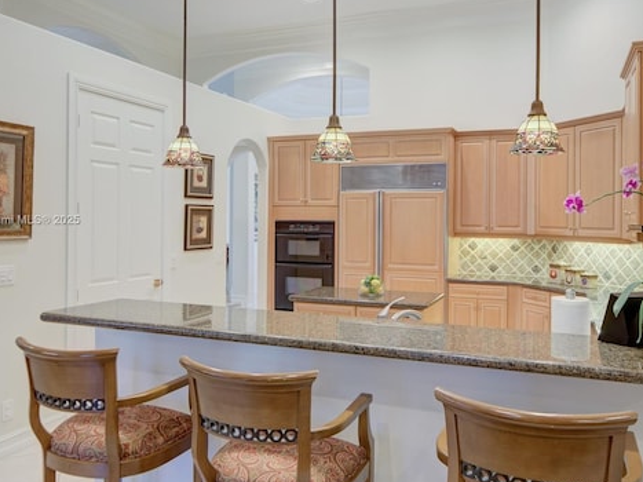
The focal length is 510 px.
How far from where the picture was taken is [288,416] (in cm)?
155

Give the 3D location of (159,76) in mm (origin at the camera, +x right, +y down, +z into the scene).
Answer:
(-1348, -1373, 4280)

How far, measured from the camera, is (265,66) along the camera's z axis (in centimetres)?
702

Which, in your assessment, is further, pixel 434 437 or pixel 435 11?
pixel 435 11

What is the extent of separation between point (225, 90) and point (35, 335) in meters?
4.95

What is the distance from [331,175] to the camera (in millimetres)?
5547

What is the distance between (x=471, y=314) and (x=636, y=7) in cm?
309

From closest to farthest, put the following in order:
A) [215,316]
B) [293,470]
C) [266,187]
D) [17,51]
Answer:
1. [293,470]
2. [215,316]
3. [17,51]
4. [266,187]

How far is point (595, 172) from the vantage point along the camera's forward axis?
4220 millimetres

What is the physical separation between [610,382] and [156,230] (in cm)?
358

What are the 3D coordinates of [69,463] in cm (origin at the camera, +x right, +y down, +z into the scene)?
(-91, 81, 194)

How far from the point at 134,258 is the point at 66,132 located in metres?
1.08

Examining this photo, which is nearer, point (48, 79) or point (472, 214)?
point (48, 79)

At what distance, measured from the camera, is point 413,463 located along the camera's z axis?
196 cm

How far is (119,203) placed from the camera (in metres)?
3.98

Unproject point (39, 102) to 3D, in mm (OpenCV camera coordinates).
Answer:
(-1835, -905, 3393)

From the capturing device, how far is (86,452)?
75.8 inches

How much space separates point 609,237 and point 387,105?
2.76m

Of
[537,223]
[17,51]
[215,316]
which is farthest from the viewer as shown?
[537,223]

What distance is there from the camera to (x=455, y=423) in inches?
52.8

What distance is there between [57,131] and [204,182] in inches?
57.2

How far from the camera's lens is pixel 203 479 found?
1.69 m
